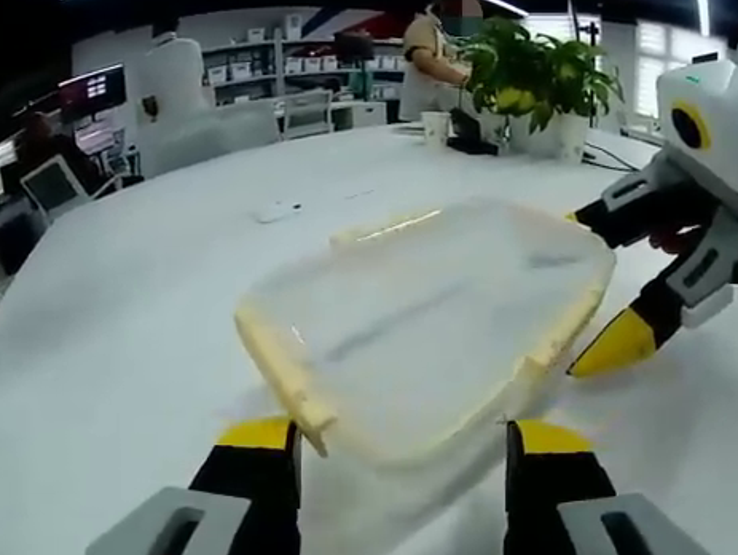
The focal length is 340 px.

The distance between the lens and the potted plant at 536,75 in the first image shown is 53.7 cm.
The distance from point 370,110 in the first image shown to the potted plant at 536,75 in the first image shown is 286.5 cm.
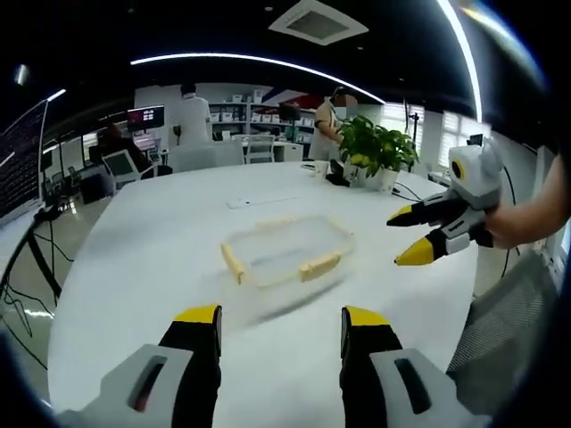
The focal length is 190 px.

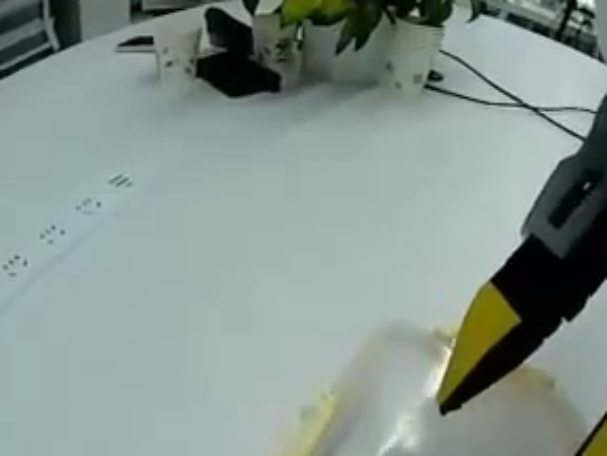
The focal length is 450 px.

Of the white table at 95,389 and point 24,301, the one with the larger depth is point 24,301.
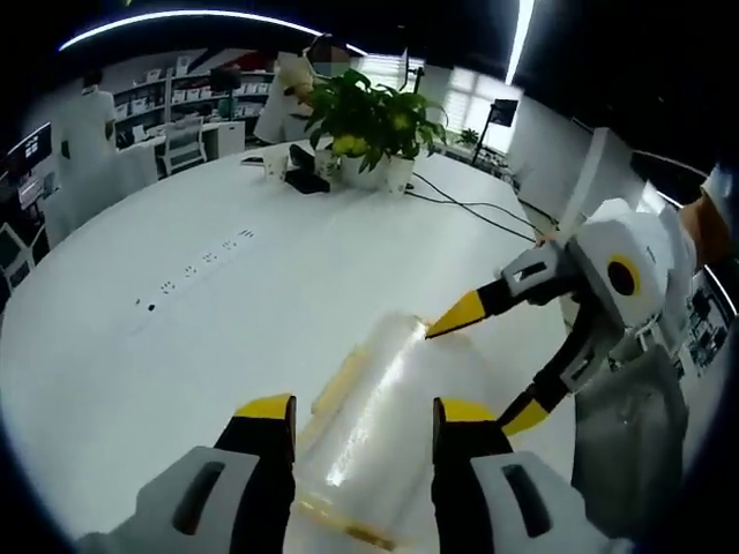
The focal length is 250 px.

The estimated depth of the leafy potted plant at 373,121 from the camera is 46.6 cm.
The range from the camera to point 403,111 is 45.1 cm.
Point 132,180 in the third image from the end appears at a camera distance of 160.4 cm.
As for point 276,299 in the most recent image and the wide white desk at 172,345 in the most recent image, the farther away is point 276,299 in the most recent image.
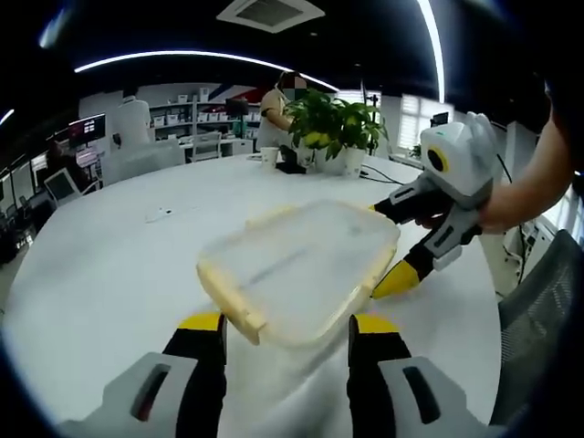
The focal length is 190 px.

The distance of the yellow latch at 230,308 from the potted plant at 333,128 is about 63.4 cm.
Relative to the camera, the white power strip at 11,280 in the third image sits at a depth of 29.5 cm.
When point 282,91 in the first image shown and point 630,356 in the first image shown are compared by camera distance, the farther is point 282,91 in the first image shown.
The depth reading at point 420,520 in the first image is 11.4 cm.
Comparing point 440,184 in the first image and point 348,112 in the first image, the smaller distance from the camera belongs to point 440,184 in the first image.
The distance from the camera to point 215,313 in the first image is 24.6 cm.
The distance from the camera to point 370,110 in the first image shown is 309.2 cm.
